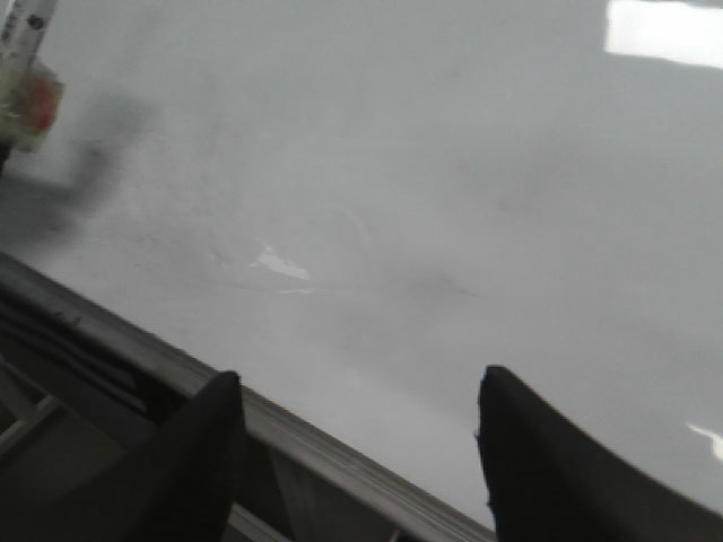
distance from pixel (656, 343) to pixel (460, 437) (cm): 9
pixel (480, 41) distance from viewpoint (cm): 24
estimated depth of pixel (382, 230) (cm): 26
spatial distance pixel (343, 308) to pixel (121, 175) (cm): 16
